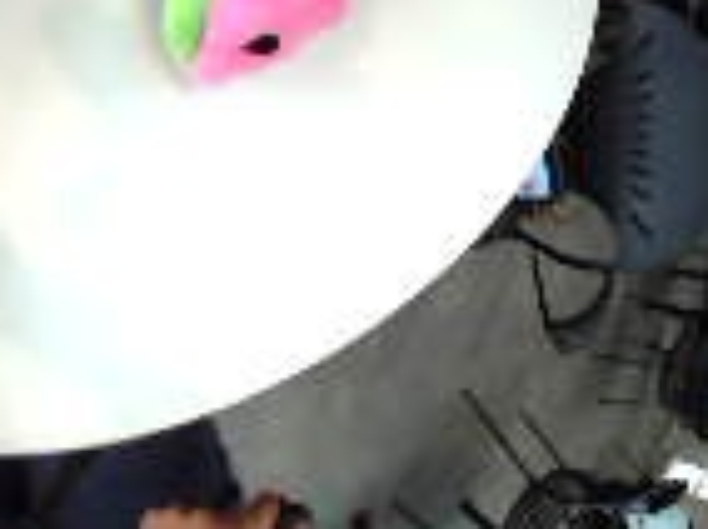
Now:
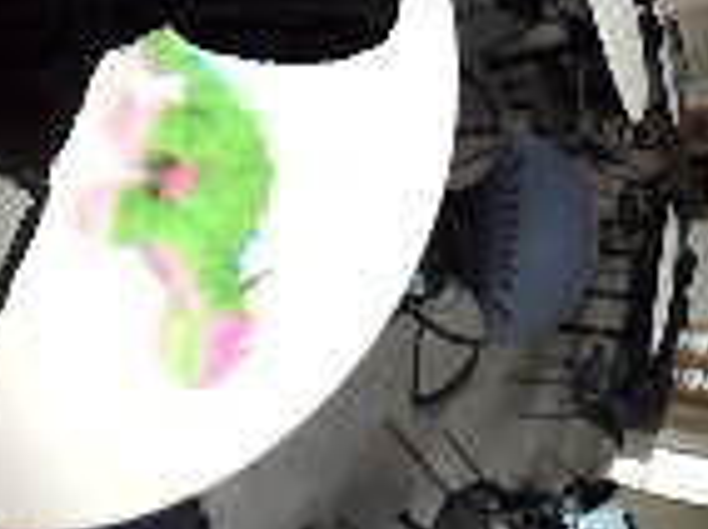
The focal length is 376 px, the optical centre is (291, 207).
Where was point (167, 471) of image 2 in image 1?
[121, 301]
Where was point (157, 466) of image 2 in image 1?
[99, 284]
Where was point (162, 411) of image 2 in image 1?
[128, 130]
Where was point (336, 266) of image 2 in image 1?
out of view
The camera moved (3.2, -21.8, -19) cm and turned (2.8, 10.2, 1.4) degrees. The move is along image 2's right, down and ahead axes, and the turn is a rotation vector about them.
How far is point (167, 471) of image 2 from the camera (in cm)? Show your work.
Match in image 1: (121, 301)
Lens distortion: too large to triangulate
Depth ~ 31.7 cm
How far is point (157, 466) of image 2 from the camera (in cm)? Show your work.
Match in image 1: (99, 284)
Lens distortion: too large to triangulate
Depth ~ 31.5 cm
